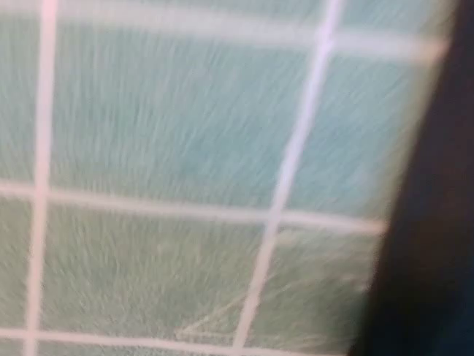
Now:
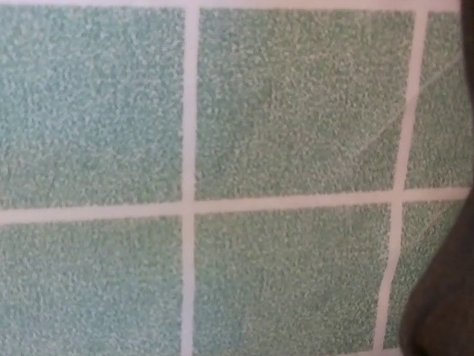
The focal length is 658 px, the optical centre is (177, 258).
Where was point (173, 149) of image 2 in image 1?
out of view
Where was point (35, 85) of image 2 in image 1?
out of view
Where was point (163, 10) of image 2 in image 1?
out of view
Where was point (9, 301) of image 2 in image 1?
[106, 97]
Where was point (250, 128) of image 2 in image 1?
out of view
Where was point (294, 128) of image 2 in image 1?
out of view
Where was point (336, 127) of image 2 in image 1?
out of view
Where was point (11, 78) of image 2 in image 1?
out of view
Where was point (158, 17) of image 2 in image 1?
out of view
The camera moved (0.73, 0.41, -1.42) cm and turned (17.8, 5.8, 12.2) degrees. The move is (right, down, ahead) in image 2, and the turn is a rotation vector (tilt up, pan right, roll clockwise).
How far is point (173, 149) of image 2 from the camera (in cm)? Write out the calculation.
Same point in image 1: out of view, so can't triangulate
Estimated depth ≈ 13.2 cm
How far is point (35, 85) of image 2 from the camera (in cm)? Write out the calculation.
Same point in image 1: out of view, so can't triangulate
Estimated depth ≈ 12.2 cm
